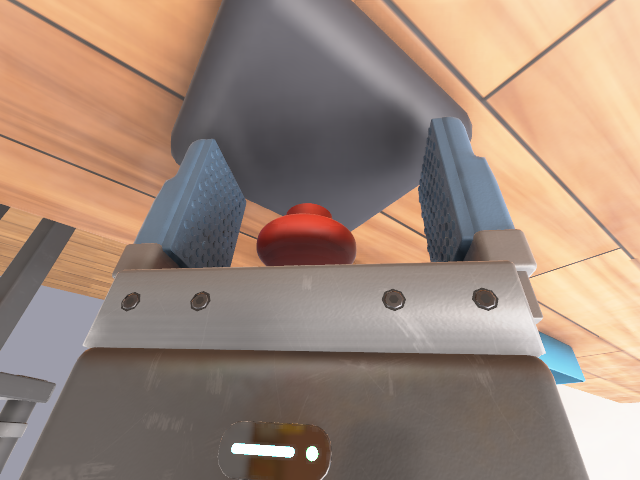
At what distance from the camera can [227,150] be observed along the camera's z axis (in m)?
0.14

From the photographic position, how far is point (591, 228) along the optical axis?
0.738 ft

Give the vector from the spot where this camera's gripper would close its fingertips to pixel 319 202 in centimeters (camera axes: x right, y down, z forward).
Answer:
(-0.2, 1.0, 4.1)

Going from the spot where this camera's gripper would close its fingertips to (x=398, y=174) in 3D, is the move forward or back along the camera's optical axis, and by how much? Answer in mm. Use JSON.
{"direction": "forward", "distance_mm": 21}

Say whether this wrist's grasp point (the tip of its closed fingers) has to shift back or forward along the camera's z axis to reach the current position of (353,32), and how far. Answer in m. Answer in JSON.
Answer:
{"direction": "back", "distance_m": 0.024}

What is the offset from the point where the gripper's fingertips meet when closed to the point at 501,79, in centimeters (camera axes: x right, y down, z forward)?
(8.2, -4.3, 1.1)

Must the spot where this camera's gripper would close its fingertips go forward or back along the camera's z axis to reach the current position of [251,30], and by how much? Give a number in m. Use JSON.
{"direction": "back", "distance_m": 0.027}

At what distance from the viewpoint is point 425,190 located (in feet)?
0.39

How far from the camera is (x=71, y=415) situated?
0.191 ft

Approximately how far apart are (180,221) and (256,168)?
0.208 feet

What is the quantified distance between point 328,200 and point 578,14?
0.413 feet

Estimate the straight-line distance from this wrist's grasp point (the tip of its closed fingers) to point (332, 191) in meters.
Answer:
0.03

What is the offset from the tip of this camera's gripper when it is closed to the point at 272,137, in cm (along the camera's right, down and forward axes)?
(-2.3, -1.5, 0.6)

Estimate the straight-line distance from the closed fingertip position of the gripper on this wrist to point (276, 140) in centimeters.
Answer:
2.6

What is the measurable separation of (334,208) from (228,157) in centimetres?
6.3

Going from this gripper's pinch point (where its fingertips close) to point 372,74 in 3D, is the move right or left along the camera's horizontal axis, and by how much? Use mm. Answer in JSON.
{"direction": "right", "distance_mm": 18}

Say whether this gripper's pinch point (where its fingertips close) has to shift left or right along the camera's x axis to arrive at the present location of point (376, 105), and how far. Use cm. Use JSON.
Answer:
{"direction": "right", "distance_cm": 2.1}

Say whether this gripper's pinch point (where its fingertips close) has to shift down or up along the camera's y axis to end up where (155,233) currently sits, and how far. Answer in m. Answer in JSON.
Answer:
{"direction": "down", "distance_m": 0.029}

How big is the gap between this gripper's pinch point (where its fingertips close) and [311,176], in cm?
2.6

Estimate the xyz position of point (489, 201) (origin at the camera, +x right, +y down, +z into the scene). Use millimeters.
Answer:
(46, -10, 81)
